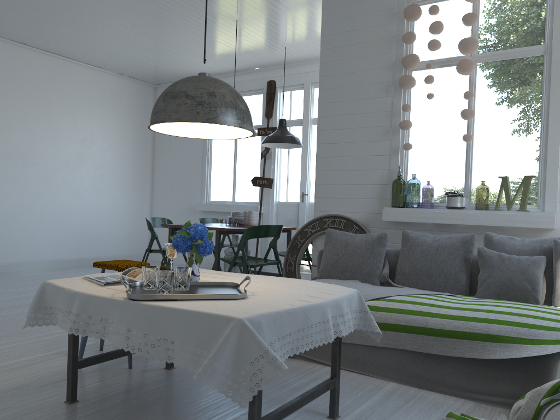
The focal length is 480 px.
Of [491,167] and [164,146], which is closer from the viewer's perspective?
[491,167]

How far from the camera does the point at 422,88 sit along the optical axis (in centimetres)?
479

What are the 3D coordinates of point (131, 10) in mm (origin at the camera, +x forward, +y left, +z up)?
(6282, 1924, 2704)

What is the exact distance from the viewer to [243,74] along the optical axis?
890 centimetres

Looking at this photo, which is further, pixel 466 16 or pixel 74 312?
pixel 466 16

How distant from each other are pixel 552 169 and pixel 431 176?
3.41 feet

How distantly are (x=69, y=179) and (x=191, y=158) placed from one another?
226cm

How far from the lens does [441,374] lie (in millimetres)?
3181

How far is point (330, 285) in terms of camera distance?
9.62ft

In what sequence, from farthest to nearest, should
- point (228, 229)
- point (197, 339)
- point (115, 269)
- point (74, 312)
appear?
point (228, 229), point (115, 269), point (74, 312), point (197, 339)

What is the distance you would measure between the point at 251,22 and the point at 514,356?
5356 mm

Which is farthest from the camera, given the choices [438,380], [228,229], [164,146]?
[164,146]

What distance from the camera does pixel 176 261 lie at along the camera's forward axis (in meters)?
9.76

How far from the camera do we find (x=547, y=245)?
12.2 ft

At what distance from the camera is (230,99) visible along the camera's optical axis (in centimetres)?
258

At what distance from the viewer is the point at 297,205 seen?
830cm

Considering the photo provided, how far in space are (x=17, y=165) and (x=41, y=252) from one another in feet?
4.93

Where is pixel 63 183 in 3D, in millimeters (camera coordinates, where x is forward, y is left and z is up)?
(8518, 3809, 621)

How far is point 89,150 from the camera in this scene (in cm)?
894

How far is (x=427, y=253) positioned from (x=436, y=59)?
6.39 ft

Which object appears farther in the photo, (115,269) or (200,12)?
(200,12)

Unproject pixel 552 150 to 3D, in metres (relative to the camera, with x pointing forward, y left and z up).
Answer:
(4.10, -2.30, 0.58)

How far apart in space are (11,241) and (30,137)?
1728 mm
